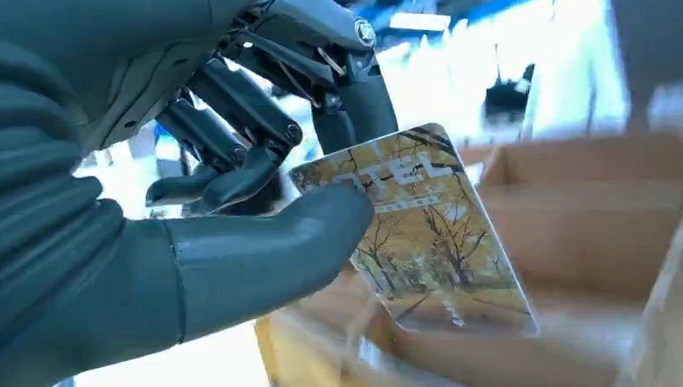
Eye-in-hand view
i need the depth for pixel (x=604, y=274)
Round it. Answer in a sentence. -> The depth of pixel (x=604, y=274) is 17cm.
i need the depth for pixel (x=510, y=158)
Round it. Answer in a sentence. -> The depth of pixel (x=510, y=158) is 23cm.
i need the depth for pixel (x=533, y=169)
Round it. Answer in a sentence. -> The depth of pixel (x=533, y=169) is 22cm.
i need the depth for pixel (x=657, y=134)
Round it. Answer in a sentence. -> The depth of pixel (x=657, y=134) is 17cm.
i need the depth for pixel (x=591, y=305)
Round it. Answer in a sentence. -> The depth of pixel (x=591, y=305) is 17cm.
